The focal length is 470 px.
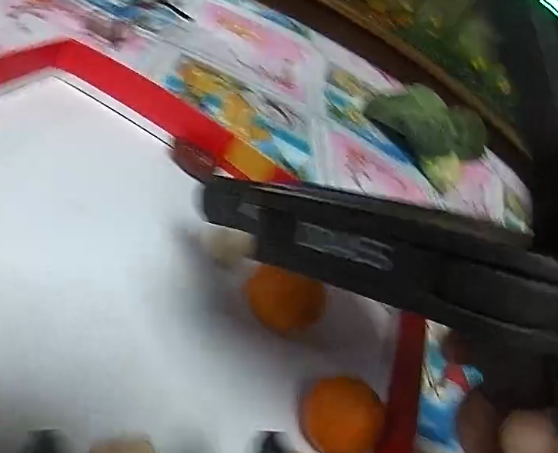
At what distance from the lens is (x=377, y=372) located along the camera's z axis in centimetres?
23.1

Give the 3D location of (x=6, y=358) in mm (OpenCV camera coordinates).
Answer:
(-87, 41, 130)

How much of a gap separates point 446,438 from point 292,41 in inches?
16.92

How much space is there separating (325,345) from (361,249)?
0.132 meters

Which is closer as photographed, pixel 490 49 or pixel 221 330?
pixel 221 330

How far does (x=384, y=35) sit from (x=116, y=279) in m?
1.224

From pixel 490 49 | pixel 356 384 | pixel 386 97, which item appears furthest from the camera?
pixel 490 49

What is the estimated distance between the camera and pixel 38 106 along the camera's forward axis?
0.748 feet

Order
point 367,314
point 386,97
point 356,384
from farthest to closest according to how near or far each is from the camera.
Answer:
point 386,97
point 367,314
point 356,384

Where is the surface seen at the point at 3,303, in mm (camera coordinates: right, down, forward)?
(-94, 24, 142)

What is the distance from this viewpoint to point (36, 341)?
140 millimetres

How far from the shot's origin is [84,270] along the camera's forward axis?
0.565ft

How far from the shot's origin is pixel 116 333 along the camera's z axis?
16.1 centimetres

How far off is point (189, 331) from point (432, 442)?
14.9 centimetres

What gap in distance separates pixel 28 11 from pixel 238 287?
267 mm

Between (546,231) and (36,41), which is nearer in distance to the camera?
(546,231)

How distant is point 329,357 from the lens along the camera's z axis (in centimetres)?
21.9

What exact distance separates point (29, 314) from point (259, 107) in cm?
27.2

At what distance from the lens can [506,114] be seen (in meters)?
1.375

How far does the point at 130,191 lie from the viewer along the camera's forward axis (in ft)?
0.720

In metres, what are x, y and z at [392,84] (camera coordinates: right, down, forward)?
(0.152, -0.183, 0.582)

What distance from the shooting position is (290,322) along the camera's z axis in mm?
195

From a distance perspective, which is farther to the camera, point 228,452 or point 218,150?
point 218,150
